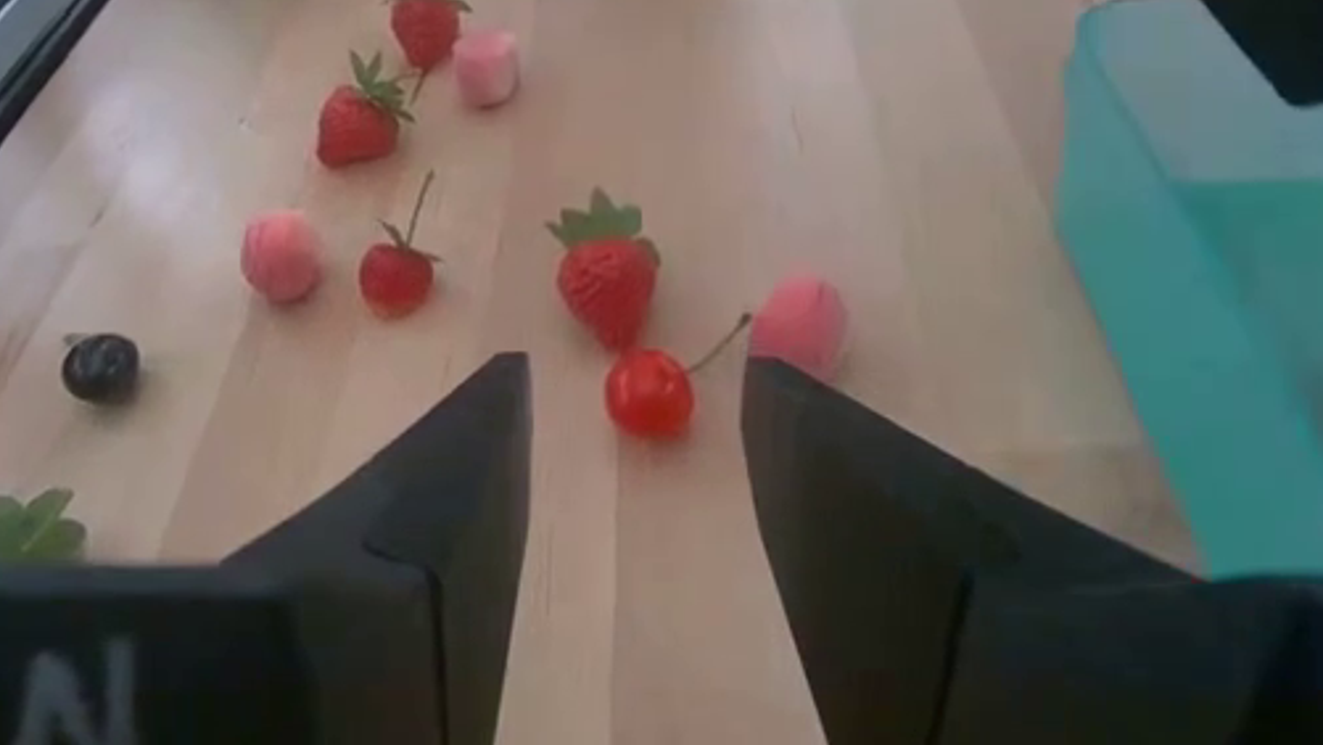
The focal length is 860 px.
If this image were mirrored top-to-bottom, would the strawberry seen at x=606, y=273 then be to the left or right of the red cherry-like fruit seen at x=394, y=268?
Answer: right
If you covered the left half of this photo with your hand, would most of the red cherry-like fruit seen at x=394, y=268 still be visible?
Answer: no
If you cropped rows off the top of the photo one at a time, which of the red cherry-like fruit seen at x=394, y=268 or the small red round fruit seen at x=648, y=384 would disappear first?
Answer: the red cherry-like fruit
